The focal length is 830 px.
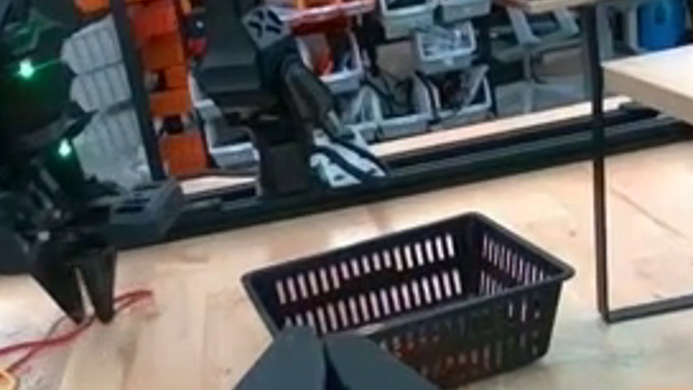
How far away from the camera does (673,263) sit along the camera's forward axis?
0.554 meters

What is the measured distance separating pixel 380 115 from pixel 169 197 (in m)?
1.812

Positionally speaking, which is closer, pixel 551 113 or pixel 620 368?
pixel 620 368

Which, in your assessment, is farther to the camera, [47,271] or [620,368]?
[47,271]

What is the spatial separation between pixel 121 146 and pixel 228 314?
2.338 meters

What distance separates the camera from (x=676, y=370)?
0.444 m

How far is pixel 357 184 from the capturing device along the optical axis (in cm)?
74.1

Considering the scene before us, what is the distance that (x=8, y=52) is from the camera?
1.543 ft

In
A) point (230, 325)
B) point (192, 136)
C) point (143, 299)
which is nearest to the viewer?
point (230, 325)

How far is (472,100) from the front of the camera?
2388 mm

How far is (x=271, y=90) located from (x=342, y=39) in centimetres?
167.5

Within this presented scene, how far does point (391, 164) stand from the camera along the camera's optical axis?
30.82 inches

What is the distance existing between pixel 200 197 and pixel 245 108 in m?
0.118

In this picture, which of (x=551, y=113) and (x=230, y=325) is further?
(x=551, y=113)

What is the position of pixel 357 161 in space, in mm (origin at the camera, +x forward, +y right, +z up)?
(762, 8, 30)

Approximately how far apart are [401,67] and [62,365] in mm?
1867

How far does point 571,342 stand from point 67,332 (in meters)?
0.353

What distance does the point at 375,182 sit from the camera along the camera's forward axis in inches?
29.27

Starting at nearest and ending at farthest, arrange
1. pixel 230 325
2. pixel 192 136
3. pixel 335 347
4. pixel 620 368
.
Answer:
1. pixel 335 347
2. pixel 620 368
3. pixel 230 325
4. pixel 192 136

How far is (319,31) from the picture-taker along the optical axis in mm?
2310

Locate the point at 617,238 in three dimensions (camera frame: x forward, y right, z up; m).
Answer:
(0.604, 0.185, -0.031)

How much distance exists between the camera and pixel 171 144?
273.4cm

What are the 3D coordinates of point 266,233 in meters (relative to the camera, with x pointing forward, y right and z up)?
(0.718, -0.072, -0.033)
